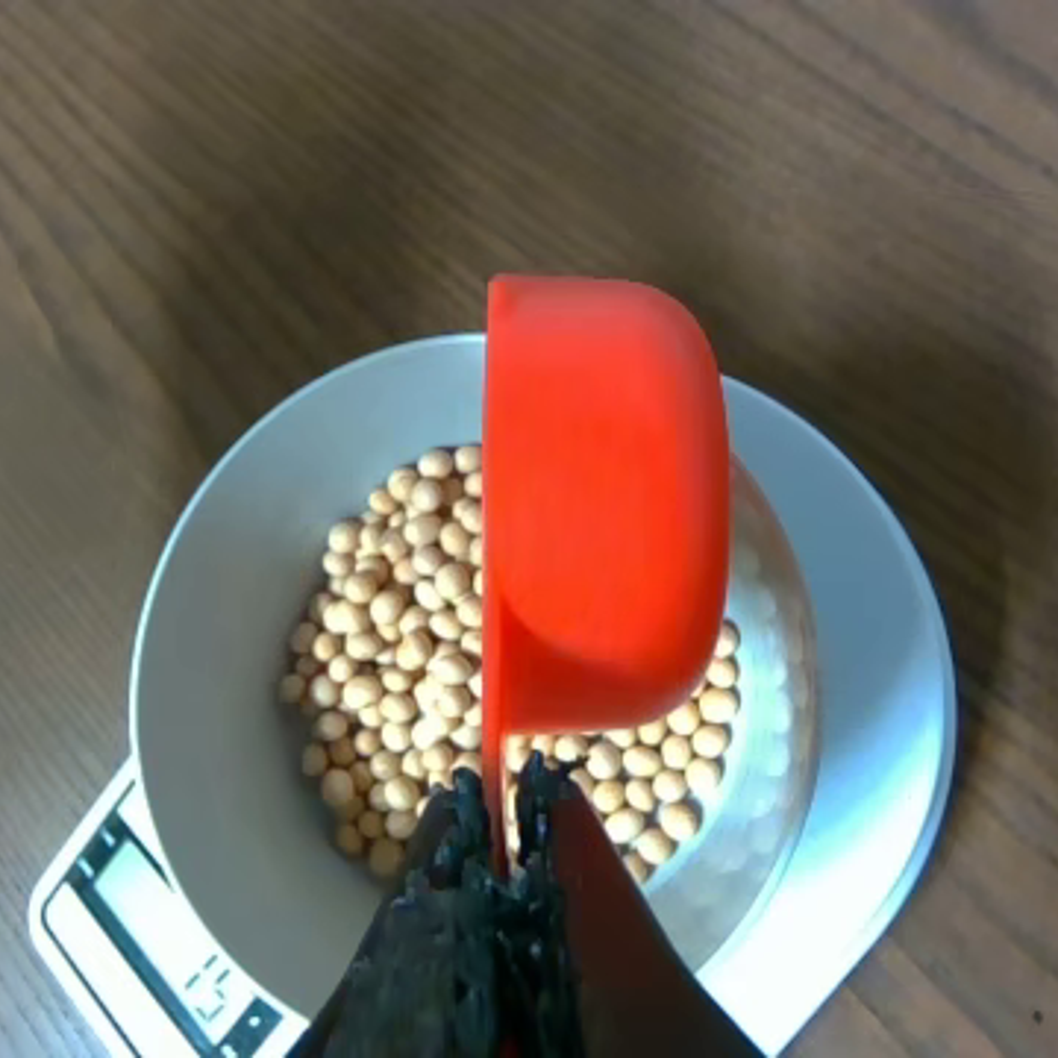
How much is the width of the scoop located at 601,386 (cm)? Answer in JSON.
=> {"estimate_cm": 2.6}
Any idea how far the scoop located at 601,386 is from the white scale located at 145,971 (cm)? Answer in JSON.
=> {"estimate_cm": 20.5}
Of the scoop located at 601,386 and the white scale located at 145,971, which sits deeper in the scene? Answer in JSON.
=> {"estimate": "white scale"}
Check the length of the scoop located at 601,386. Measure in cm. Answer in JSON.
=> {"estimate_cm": 5.3}
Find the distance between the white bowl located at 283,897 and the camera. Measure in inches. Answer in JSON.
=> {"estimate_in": 6.9}
